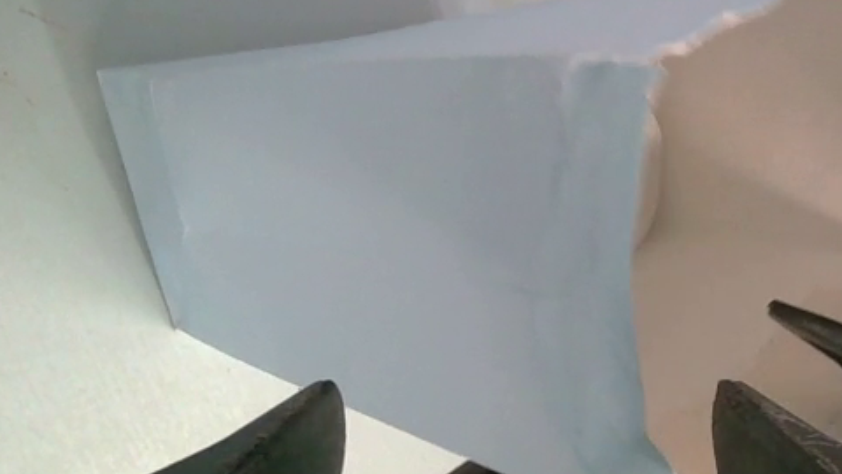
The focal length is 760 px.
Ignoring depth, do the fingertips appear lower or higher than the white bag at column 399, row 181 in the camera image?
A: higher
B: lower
B
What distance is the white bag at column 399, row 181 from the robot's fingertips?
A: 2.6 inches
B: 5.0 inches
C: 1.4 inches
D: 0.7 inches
A
